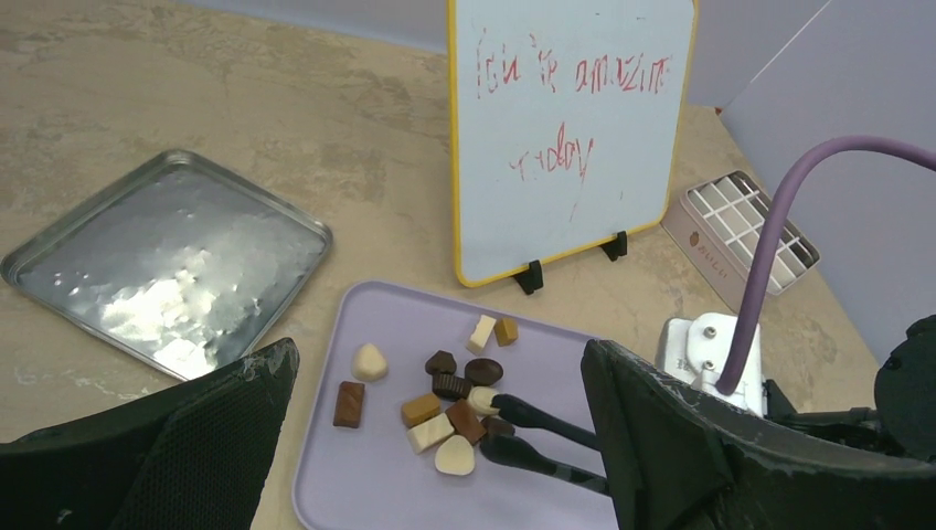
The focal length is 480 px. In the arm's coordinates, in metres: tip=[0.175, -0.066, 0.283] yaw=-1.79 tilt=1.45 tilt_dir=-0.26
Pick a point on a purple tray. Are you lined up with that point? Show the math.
Purple tray: at (369, 486)
Where the gripper would land if it went straight down: (342, 498)
Offset right in the image ≈ 0.018 m
Offset up in the image ≈ 0.009 m
Image right, in the arm's axes = (cos(yaw), sin(yaw)) = (cos(-1.79), sin(-1.79)) = (-0.217, -0.976)
Image up, in the arm's axes = (-sin(yaw), cos(yaw)) = (0.976, -0.217)
Move = offset right × image right + offset up × image up = 0.018 × (-0.217, -0.976) + 0.009 × (0.976, -0.217) = (0.005, -0.020) m
Goal = tip + move = (0.175, -0.066) + (0.005, -0.020) = (0.180, -0.086) m
Length of the move = √(0.005² + (-0.020)²) = 0.021 m
Lined up (within 0.02 m)? 0.021 ≥ 0.02, so no
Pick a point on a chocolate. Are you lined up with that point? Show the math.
Chocolate: at (482, 370)
Where the gripper would land if it went straight down: (342, 498)
Offset right in the image ≈ 0.108 m
Offset up in the image ≈ 0.113 m
Image right, in the arm's axes = (cos(yaw), sin(yaw)) = (cos(-1.79), sin(-1.79)) = (-0.217, -0.976)
Image up, in the arm's axes = (-sin(yaw), cos(yaw)) = (0.976, -0.217)
Move = offset right × image right + offset up × image up = 0.108 × (-0.217, -0.976) + 0.113 × (0.976, -0.217) = (0.087, -0.130) m
Goal = tip + move = (0.175, -0.066) + (0.087, -0.130) = (0.262, -0.196) m
Length of the move = √(0.087² + (-0.130)²) = 0.156 m
Lined up (within 0.02 m)? 0.156 ≥ 0.02, so no
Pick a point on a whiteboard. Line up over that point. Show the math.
Whiteboard: at (566, 69)
Where the gripper would land if it went straight down: (342, 498)
Offset right in the image ≈ 0.132 m
Offset up in the image ≈ 0.357 m
Image right, in the arm's axes = (cos(yaw), sin(yaw)) = (cos(-1.79), sin(-1.79)) = (-0.217, -0.976)
Image up, in the arm's axes = (-sin(yaw), cos(yaw)) = (0.976, -0.217)
Move = offset right × image right + offset up × image up = 0.132 × (-0.217, -0.976) + 0.357 × (0.976, -0.217) = (0.320, -0.206) m
Goal = tip + move = (0.175, -0.066) + (0.320, -0.206) = (0.495, -0.272) m
Length of the move = √(0.320² + (-0.206)²) = 0.381 m
Already lined up (within 0.02 m)? 0.381 ≥ 0.02, so no
